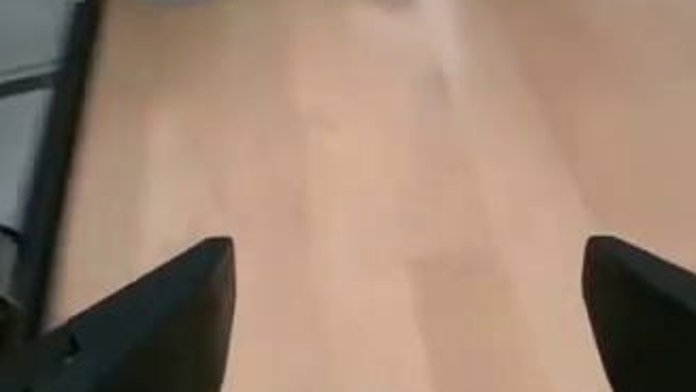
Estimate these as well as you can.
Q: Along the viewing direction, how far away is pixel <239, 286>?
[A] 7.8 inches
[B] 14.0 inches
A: [B]
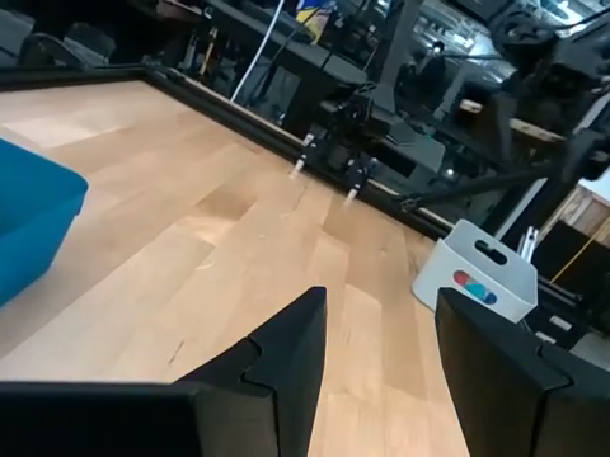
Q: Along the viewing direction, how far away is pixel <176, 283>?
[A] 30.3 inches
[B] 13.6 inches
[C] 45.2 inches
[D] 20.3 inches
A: [B]
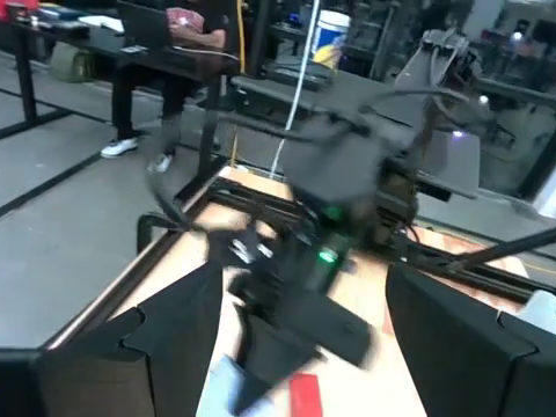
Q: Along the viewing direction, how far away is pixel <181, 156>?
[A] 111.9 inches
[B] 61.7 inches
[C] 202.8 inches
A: [A]
